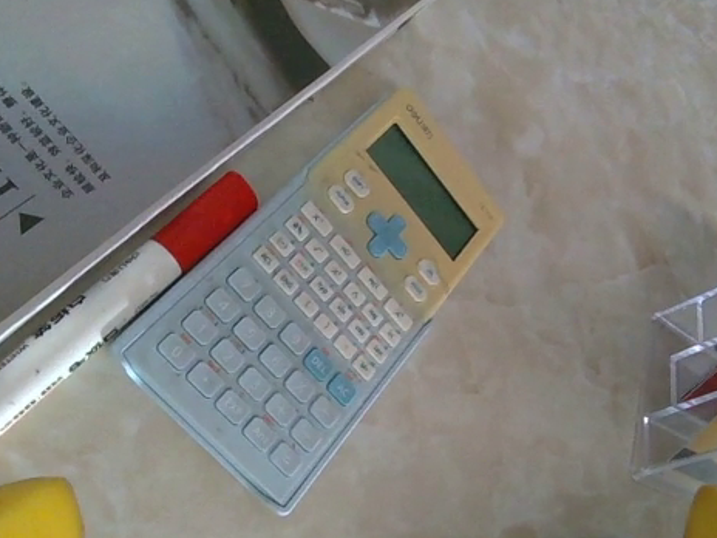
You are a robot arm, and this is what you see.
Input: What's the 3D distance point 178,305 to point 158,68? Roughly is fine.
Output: About 7 cm apart.
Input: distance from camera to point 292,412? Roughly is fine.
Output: Close to 21 cm.
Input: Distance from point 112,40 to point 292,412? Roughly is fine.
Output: Roughly 13 cm in a straight line.
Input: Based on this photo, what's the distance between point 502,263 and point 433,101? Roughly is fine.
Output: It comes to 8 cm.
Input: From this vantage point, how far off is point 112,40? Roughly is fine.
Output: 18 cm.
